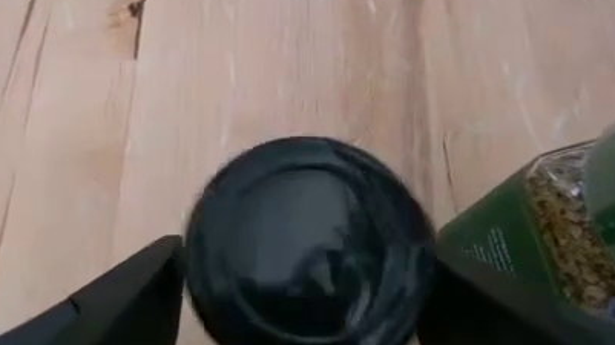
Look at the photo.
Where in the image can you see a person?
I don't see the person anywhere in the frame.
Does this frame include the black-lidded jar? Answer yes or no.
yes
